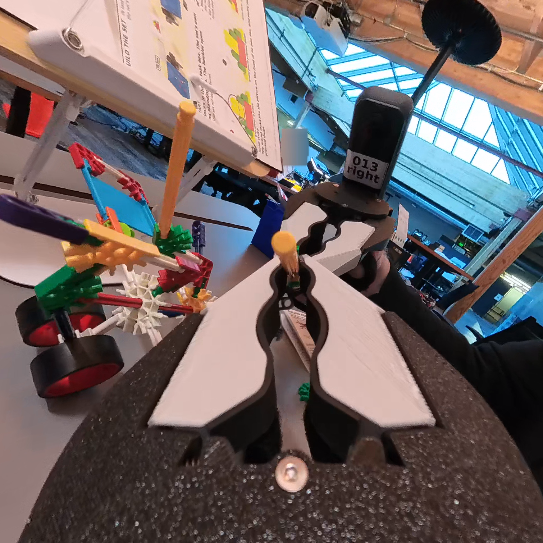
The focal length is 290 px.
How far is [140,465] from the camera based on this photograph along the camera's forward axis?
0.186ft

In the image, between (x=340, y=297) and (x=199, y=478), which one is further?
(x=340, y=297)

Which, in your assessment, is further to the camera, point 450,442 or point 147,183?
point 147,183

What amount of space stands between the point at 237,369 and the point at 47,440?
0.160m

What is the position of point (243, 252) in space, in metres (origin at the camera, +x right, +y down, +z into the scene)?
(-0.050, -0.033, 0.588)

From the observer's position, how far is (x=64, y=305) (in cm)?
14.3

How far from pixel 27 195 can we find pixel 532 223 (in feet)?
14.337

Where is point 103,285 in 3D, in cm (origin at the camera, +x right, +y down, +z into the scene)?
(-15.9, 1.5, 29.6)

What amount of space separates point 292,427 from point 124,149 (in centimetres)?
436.9

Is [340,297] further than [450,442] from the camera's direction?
Yes

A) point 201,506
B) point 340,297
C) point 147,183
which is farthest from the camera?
point 147,183

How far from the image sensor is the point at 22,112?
1626 mm

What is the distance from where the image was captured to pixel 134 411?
67 millimetres

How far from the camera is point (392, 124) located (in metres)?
0.225

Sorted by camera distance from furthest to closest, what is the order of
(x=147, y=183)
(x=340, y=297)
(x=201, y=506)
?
(x=147, y=183)
(x=340, y=297)
(x=201, y=506)

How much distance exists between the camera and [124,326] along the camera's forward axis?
18.3cm

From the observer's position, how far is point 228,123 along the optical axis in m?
0.365

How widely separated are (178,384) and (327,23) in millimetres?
5171

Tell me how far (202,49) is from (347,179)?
0.223 meters

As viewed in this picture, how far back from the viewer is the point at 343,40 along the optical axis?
4177 mm

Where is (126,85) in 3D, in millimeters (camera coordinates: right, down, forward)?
(-108, -139, 241)

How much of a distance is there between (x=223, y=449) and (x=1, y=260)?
0.965 feet

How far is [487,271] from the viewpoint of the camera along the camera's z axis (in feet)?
11.122
